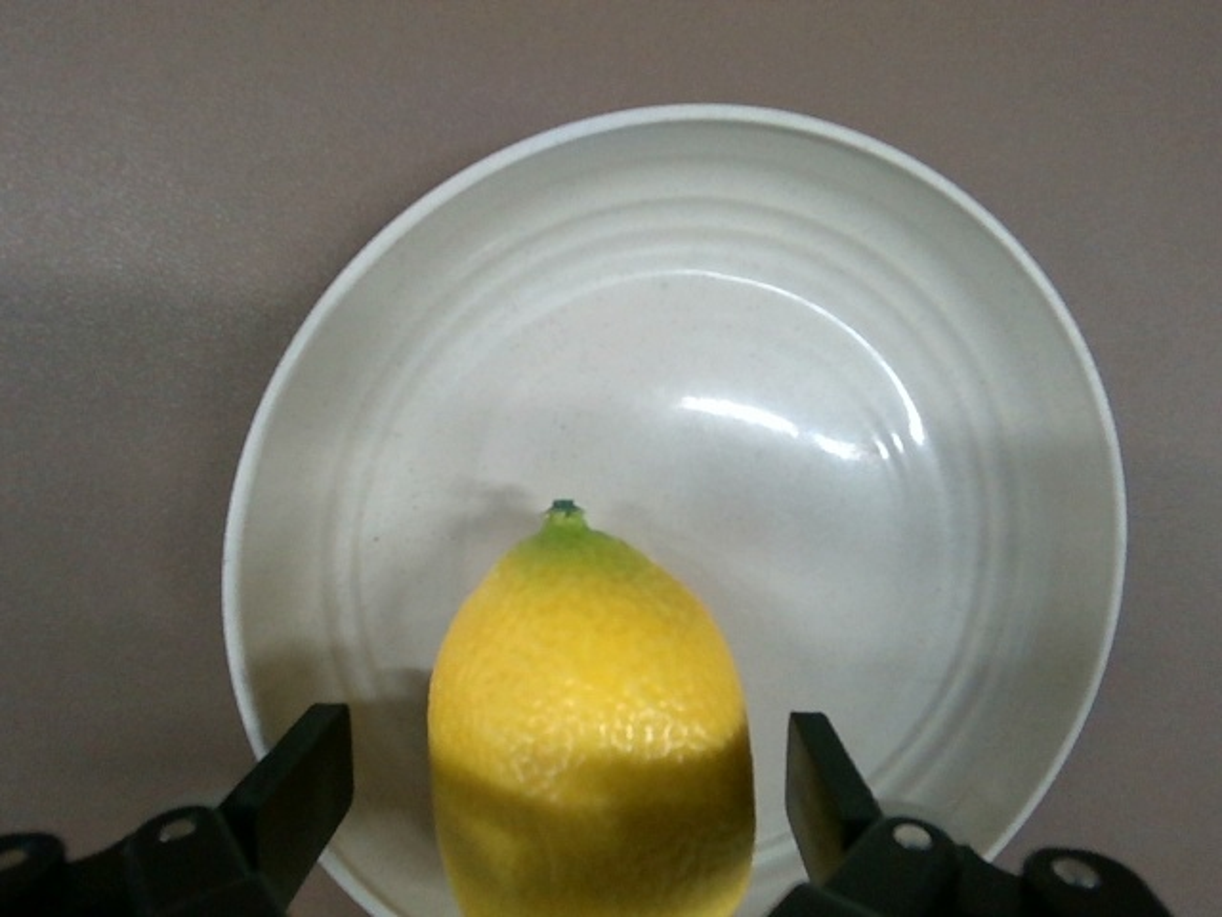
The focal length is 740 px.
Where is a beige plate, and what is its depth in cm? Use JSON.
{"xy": [955, 383], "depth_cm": 17.4}
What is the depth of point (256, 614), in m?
0.144
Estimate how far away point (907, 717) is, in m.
0.188
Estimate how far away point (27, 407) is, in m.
0.153
